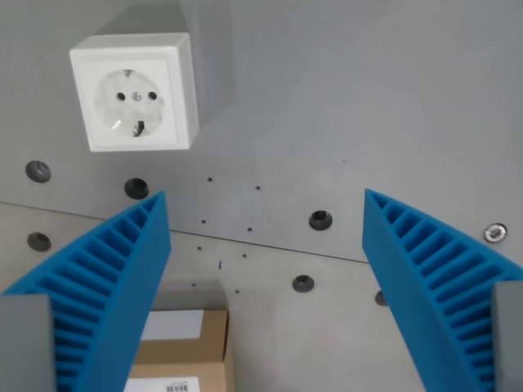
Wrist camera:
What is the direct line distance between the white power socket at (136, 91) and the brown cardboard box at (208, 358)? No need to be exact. roughly 8 inches
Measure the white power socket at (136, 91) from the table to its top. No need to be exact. It stands 2 inches high.
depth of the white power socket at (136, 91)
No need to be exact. That's 12 inches.
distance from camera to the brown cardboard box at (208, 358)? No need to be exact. Approximately 14 inches.
